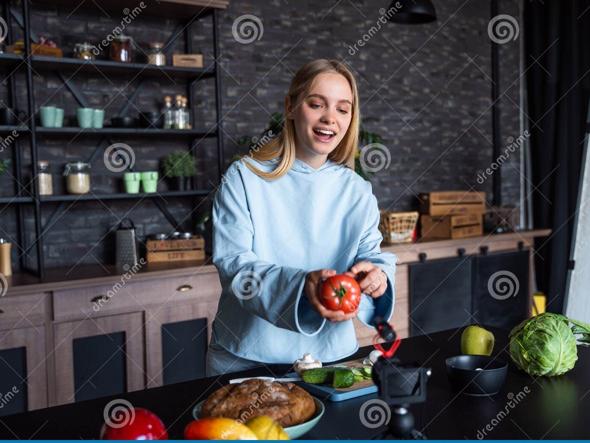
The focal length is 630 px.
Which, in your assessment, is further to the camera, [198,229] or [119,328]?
[198,229]

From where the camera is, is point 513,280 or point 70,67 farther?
point 513,280

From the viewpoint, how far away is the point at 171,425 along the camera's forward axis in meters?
1.23

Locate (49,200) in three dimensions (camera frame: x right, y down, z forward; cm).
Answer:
(-128, -11, 334)

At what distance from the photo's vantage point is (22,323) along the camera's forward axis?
114 inches

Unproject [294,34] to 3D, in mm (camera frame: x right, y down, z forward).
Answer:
(-1, -1284, 4359)

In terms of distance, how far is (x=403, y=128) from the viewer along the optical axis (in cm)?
486

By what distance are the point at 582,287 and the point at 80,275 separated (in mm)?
3210

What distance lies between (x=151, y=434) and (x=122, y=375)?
230cm

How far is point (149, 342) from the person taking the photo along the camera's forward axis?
10.5ft

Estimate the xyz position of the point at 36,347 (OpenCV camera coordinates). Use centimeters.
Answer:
(-119, 58, 292)

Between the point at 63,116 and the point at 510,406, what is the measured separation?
9.86 feet

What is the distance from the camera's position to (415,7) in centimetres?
343

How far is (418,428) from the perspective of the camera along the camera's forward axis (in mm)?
1192

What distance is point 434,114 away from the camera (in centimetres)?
501

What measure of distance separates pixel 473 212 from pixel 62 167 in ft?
8.99

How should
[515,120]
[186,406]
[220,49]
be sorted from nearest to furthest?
1. [186,406]
2. [220,49]
3. [515,120]

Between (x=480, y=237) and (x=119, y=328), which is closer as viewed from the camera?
(x=119, y=328)

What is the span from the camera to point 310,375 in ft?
4.70

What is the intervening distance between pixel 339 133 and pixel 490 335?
2.20 feet

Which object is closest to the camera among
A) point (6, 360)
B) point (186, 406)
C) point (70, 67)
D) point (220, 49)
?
point (186, 406)

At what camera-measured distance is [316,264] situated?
1763 mm

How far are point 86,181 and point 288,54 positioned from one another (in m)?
1.68
